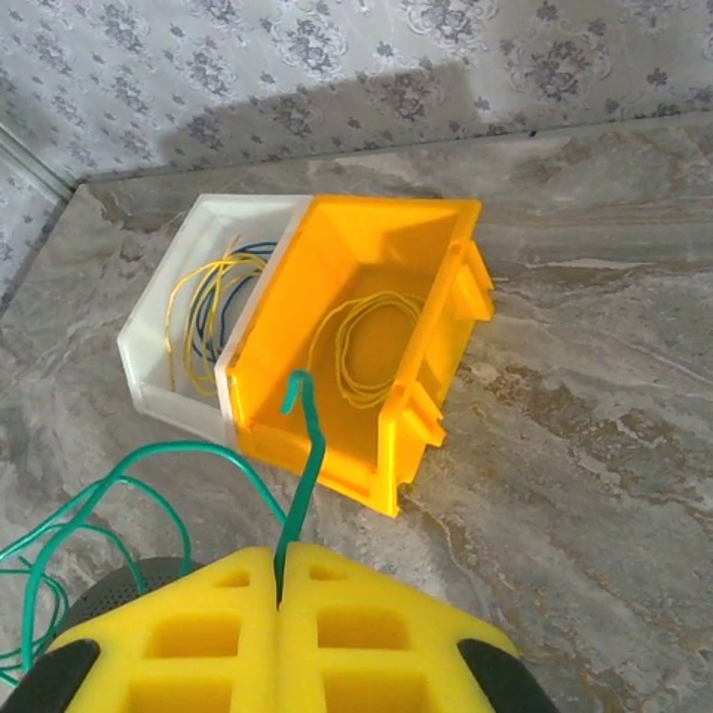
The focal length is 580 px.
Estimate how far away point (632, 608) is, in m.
0.271
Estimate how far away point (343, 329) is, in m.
0.422
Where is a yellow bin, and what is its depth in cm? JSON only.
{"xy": [357, 248], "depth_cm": 42.7}
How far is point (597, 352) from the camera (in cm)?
33.3
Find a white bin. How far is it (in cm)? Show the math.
Pixel: (262, 219)
Opposite edges: (167, 421), (236, 195)
Size in the image = √((236 − 167)² + (421 − 195)²) = 236 px
Physical size ≈ 18.4 cm
Distance = focal length × physical size / size in the image = 580 × 18.4 / 236 = 45.2 cm
